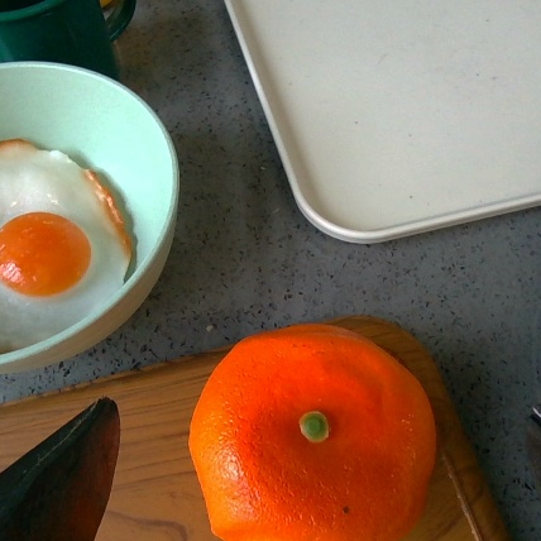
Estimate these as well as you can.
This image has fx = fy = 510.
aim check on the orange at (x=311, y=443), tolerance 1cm No.
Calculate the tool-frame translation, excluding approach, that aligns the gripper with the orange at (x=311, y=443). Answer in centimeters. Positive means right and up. (0.1, -2.5)
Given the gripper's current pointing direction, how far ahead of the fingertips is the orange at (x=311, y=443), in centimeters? 1.8
